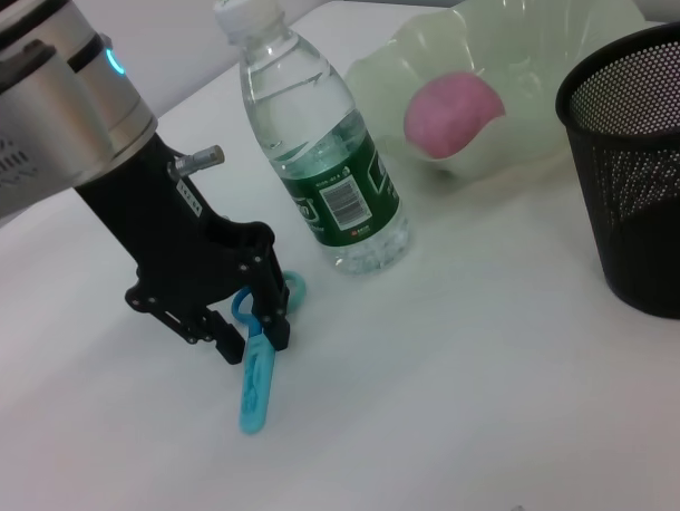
Input: How far from the camera would you say the surface at <175, 484> is?
[A] 19.1 centimeters [B] 36.1 centimeters [C] 68.4 centimeters
Output: [B]
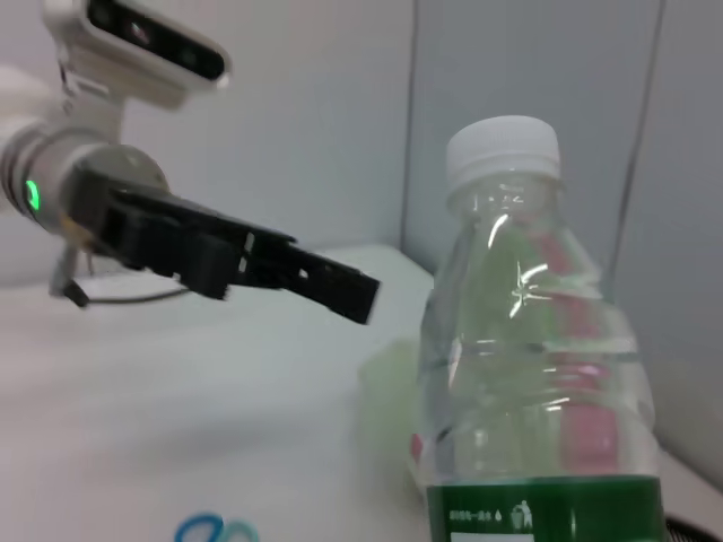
Input: How far from the camera would you say the surface at <672, 57> is?
[A] 50.4 centimeters [B] 29.5 centimeters [C] 86.3 centimeters
Output: [A]
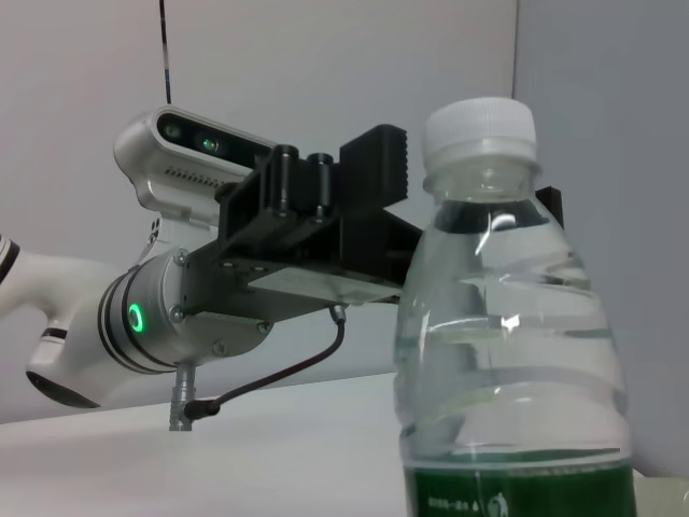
Input: How far from the camera would you say the surface at <341, 108> is?
[A] 220.8 centimeters [B] 73.3 centimeters [C] 127.3 centimeters [D] 42.3 centimeters
Output: [B]
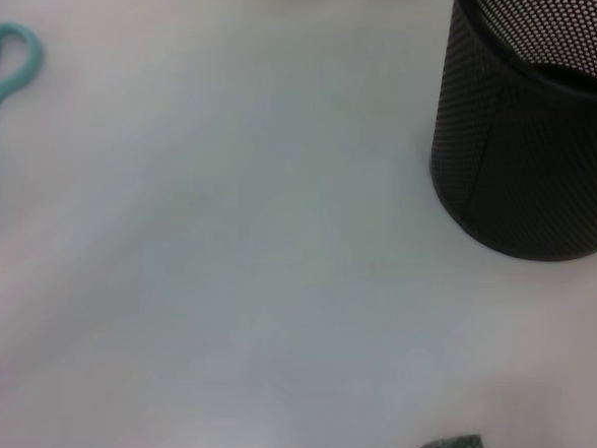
Input: How far from the camera would you say the surface at <320, 391> is?
[A] 21.2 centimeters [B] 11.5 centimeters
Output: [A]
